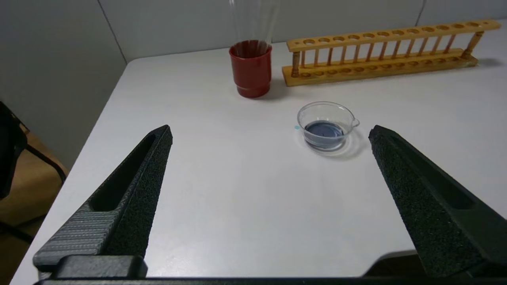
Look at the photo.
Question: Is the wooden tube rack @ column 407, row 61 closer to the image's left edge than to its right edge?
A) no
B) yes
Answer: A

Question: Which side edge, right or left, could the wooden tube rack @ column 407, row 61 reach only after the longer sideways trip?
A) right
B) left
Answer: B

